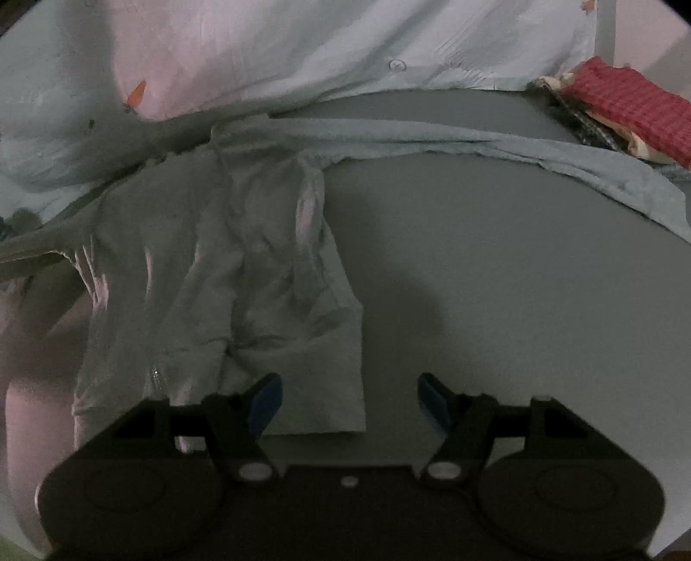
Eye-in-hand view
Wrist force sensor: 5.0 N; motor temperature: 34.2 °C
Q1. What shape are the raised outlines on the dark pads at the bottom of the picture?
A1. They are rounded, like ovals.

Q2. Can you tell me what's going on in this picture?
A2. A rumpled grey long-sleeved garment lies spread out on a flat grey surface in front of a dark two-fingered gripper, with pale printed fabric and a folded red cloth towards the back.

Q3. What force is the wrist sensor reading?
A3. The wrist force sensor reads 5.0 N.

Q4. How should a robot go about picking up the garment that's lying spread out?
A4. It should pinch a fold of the fabric gently and lift slowly, so the long sleeves don't snag or drag.

Q5. Need to know how much deeper the rumpled grey garment seen at (224,267) is than the spot at pixel (599,370). Tell me briefly.
A5. by 126 mm

